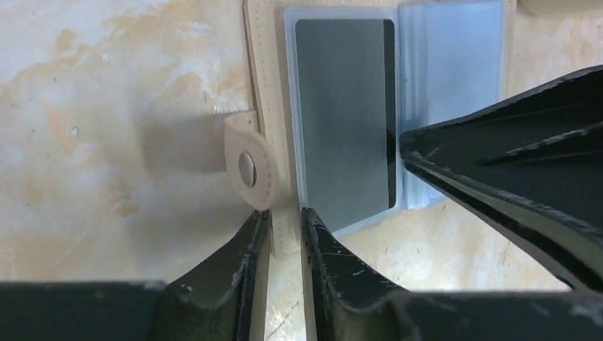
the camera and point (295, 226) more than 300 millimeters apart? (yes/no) No
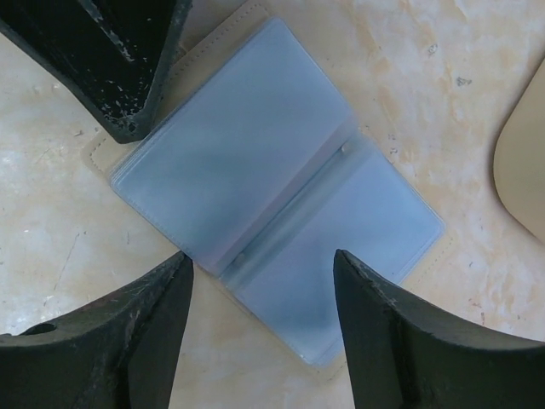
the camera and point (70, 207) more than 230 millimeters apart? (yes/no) No
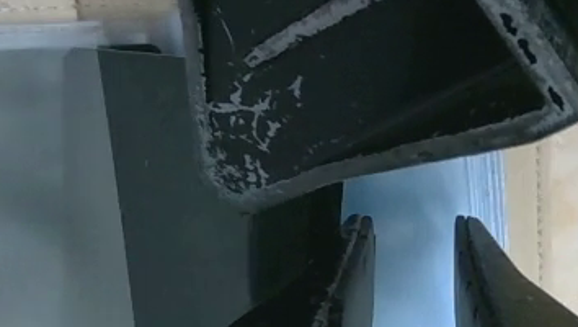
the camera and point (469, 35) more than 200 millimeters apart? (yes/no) No
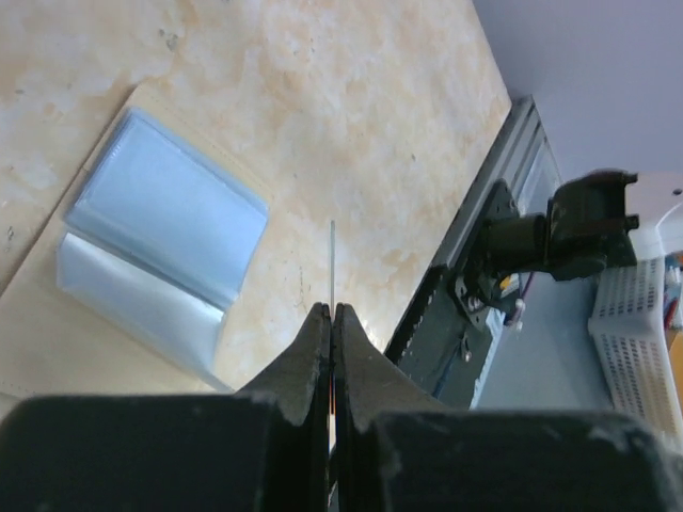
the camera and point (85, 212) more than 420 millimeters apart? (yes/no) No
